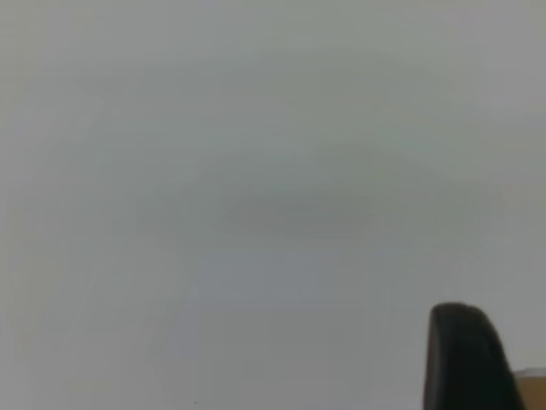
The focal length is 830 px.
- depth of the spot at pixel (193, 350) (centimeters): 44
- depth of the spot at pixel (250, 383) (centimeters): 43
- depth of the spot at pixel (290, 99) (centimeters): 49
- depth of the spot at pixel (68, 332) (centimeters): 45
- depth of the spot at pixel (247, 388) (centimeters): 43
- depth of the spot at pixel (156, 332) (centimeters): 44
